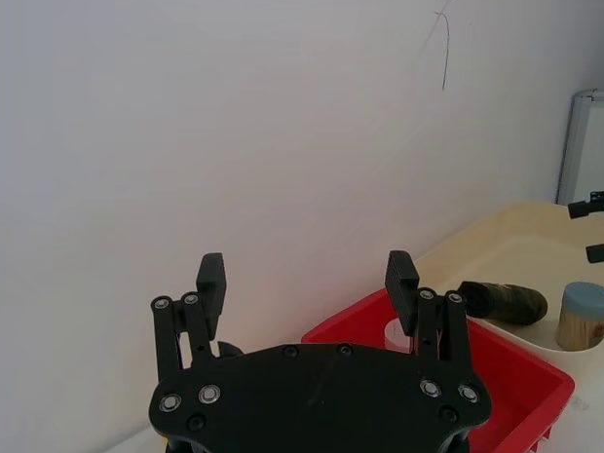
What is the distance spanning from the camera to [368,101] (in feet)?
1.730

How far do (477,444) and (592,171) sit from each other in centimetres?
72.3

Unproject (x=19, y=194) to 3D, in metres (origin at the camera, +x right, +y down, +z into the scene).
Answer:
(-0.257, -0.029, 0.347)

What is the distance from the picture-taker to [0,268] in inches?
13.98

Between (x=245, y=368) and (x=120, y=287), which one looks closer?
(x=245, y=368)

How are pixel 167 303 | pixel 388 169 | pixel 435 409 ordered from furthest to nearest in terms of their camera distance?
pixel 388 169
pixel 167 303
pixel 435 409

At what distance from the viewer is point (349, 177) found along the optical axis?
21.57 inches

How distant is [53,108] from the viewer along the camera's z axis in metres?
0.341

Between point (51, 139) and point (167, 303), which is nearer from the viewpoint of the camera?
point (167, 303)

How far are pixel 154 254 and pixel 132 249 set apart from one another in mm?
24

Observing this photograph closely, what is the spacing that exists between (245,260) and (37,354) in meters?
0.244

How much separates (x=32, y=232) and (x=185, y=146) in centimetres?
16.7

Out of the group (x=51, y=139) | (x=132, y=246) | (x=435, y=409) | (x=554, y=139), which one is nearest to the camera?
(x=435, y=409)

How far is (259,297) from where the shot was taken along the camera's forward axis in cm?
52.3

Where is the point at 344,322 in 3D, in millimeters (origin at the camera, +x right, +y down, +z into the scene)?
(56, 127, 506)

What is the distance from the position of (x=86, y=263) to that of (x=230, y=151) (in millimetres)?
194

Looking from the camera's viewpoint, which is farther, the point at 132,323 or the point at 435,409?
the point at 132,323

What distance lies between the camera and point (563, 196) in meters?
0.904

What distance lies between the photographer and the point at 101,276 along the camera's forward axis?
0.406 meters

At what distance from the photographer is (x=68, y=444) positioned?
0.441m

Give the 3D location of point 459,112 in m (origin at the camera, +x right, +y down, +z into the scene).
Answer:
(0.260, -0.188, 0.634)

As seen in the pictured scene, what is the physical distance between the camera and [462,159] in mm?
674

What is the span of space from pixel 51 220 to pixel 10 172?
0.175ft
